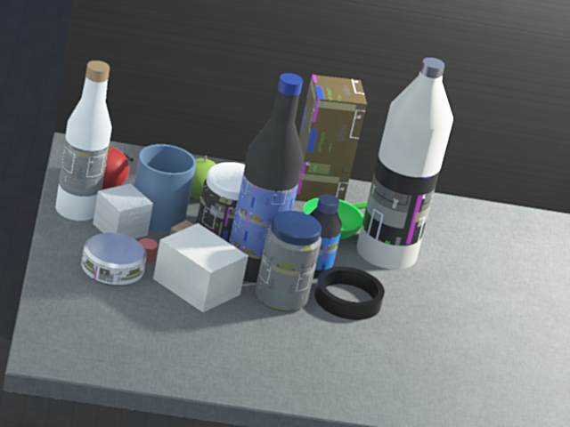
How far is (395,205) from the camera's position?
2.795 meters

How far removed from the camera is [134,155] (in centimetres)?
298.8

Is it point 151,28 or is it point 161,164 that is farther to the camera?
point 151,28

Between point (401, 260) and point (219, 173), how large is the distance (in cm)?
28.8

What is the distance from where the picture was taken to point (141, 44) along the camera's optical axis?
10.846ft

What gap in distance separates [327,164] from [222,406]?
54.5cm

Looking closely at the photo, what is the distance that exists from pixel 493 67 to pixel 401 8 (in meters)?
0.190

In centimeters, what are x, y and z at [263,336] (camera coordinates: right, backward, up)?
(-2.9, -265.0, -16.3)

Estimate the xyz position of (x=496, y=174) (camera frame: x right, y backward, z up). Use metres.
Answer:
(0.363, -3.436, 0.066)

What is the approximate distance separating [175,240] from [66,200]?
0.654 feet

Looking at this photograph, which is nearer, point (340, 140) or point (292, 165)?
point (292, 165)

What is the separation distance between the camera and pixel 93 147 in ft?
9.014

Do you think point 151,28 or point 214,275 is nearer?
point 214,275

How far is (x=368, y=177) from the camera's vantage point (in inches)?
135.41

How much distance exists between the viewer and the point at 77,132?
107.78 inches

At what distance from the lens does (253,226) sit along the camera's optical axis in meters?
2.710

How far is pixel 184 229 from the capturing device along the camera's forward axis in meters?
2.778
